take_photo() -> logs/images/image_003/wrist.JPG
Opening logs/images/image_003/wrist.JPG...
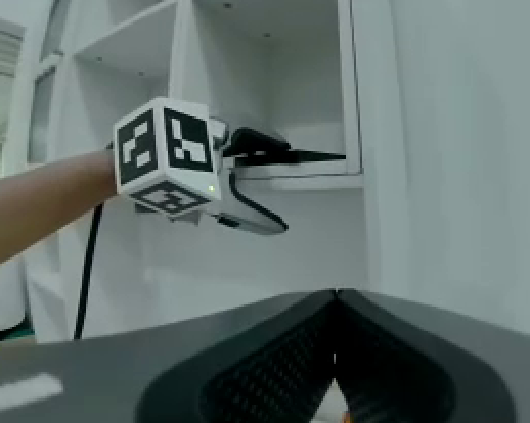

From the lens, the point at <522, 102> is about 37 cm away.
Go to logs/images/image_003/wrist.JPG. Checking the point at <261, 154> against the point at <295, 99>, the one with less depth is the point at <261, 154>.
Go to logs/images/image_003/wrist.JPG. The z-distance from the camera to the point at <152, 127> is 23 cm.
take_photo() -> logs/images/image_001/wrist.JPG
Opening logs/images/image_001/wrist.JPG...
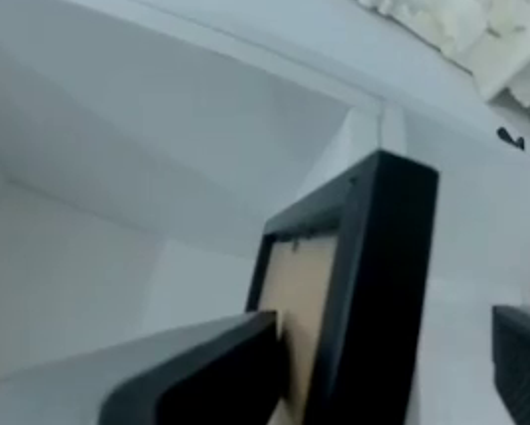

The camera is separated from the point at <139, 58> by 14 cm.
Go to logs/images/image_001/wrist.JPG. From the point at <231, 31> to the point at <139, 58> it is 5 cm.
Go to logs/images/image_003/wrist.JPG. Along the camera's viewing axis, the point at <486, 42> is 39 cm out.
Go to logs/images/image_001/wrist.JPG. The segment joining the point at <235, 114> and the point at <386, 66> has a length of 58 cm.
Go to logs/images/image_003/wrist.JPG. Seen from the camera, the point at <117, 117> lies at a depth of 80 cm.
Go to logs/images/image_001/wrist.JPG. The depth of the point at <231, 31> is 13 cm.
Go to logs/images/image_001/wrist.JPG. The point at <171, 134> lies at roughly 18 cm from the camera.
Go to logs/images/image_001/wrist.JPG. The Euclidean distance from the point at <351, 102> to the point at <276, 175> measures 7 cm.
